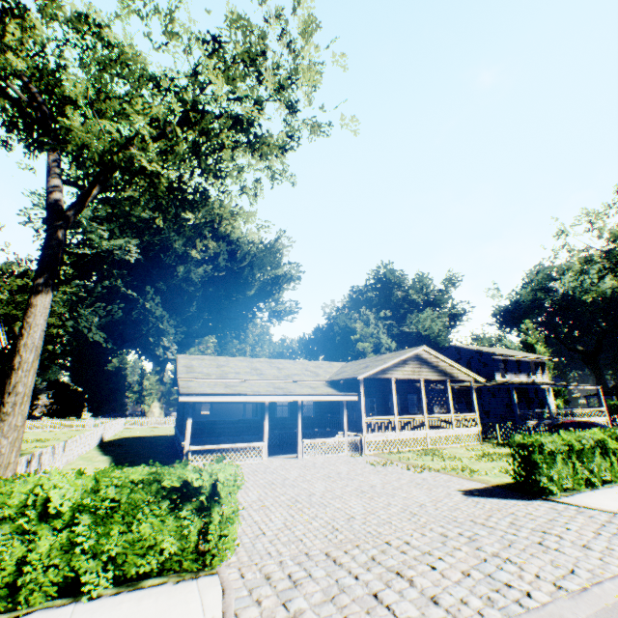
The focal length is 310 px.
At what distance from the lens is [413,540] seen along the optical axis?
273 inches

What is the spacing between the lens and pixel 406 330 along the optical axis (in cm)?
5316

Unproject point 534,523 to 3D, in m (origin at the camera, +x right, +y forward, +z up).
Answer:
(5.63, 7.71, -5.36)

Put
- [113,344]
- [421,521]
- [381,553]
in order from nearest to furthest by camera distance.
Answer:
1. [381,553]
2. [421,521]
3. [113,344]

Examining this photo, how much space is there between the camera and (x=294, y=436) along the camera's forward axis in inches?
867

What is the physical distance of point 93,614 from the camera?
4.46m

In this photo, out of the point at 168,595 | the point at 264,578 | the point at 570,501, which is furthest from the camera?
the point at 570,501

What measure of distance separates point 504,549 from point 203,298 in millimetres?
47584

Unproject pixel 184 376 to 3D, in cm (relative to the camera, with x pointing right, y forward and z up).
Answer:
(-770, 1917, -416)

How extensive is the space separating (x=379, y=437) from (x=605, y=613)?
1512 cm

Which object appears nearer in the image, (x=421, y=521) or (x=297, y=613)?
(x=297, y=613)

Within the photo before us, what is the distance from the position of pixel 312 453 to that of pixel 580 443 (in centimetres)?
1205

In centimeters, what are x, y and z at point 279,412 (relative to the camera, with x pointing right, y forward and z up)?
(-305, 3195, -1073)

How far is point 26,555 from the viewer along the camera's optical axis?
529 centimetres

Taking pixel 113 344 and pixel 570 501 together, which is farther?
pixel 113 344

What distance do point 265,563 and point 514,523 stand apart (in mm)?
6261

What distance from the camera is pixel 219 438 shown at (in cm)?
1883

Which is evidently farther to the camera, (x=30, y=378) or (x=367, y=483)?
(x=367, y=483)

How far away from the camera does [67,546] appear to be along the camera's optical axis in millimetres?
5043

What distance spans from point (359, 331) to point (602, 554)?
43.9 m

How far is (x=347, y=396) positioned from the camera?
1886 cm

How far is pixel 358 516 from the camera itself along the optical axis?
848 cm

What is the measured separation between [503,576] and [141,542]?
626cm
